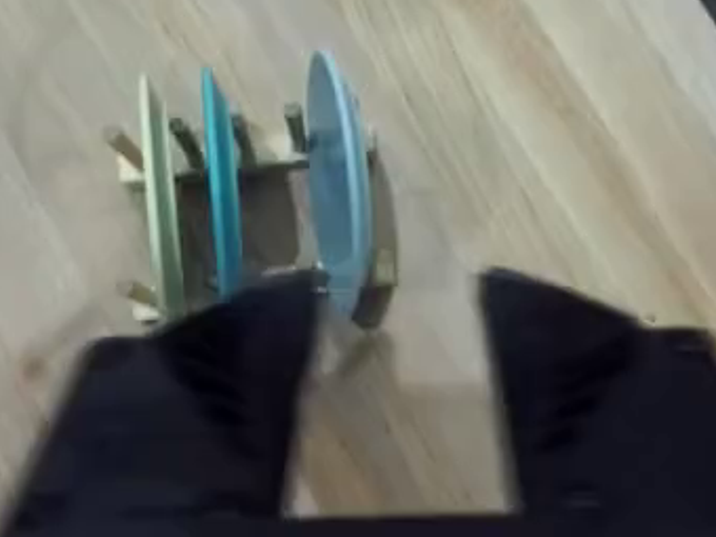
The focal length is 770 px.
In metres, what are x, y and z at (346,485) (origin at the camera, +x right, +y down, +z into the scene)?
(-0.005, 0.105, 0.379)

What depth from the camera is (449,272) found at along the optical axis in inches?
15.46

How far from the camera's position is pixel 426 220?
0.396m

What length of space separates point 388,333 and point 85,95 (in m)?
0.198

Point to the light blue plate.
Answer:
(333, 182)

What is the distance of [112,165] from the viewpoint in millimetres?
397

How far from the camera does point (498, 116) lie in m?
0.404

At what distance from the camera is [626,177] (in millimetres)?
401

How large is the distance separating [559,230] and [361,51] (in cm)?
14.1

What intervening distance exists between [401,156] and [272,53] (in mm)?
88

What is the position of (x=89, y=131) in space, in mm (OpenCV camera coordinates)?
(-137, -70, 398)

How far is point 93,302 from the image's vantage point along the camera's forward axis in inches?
15.28

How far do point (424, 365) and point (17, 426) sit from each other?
7.79 inches

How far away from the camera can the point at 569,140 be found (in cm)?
40.3

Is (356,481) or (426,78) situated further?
(426,78)

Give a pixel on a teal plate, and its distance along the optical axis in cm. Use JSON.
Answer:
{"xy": [220, 182], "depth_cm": 27.2}

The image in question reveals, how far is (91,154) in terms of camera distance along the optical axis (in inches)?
15.63
